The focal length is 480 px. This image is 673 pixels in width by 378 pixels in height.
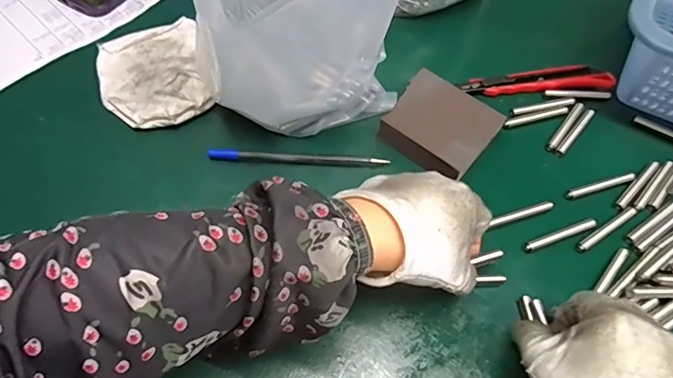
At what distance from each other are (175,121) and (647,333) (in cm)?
35.2

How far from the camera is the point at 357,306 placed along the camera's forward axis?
322 millimetres

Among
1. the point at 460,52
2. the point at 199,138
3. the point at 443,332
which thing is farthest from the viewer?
the point at 460,52

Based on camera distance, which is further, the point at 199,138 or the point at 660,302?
the point at 199,138

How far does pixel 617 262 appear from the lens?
34.0cm

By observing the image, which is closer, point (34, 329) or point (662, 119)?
point (34, 329)

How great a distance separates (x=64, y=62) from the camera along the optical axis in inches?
16.95

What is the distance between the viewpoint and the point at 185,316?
0.733ft

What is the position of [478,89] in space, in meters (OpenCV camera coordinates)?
(0.126, -0.089, 0.421)

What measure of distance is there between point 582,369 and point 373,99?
0.825 ft

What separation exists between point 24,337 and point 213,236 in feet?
0.278

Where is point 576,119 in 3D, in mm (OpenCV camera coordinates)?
(205, -59, 406)

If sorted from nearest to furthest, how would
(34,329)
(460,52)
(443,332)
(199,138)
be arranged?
(34,329), (443,332), (199,138), (460,52)

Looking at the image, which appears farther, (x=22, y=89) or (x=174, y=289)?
(x=22, y=89)

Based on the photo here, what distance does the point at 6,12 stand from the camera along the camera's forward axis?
45.9cm

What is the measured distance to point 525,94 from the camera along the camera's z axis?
425mm

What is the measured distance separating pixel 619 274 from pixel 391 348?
17.1 centimetres

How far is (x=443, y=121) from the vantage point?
38.0cm

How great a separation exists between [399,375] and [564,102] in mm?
277

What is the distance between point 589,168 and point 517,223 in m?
0.084

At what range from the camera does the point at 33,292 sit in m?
0.196

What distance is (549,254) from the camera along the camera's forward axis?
0.346 m

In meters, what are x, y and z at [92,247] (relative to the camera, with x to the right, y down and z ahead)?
(-0.107, 0.026, 0.209)
